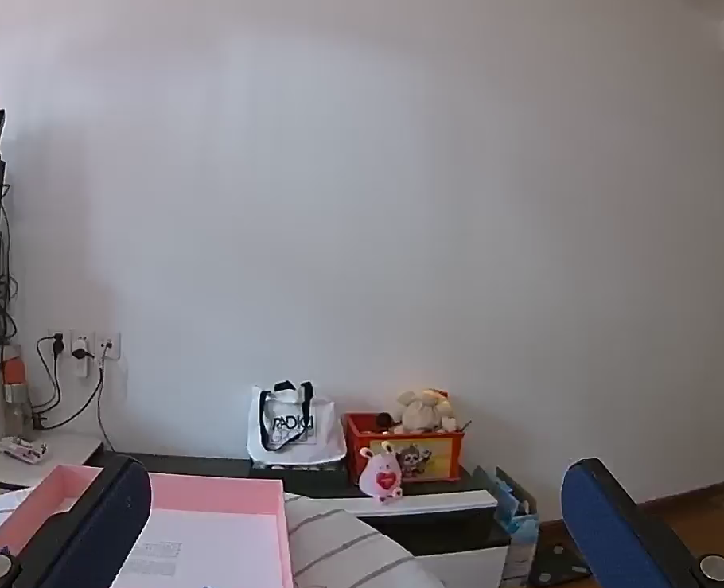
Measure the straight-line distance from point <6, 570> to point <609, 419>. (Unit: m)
2.14 meters
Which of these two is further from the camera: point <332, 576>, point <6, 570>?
point <332, 576>
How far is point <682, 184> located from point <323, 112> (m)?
1.63 meters
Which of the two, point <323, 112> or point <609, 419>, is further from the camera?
point <609, 419>
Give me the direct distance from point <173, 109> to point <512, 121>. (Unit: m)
1.19 meters
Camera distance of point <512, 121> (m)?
1.68 meters
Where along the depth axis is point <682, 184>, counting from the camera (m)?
1.87 meters
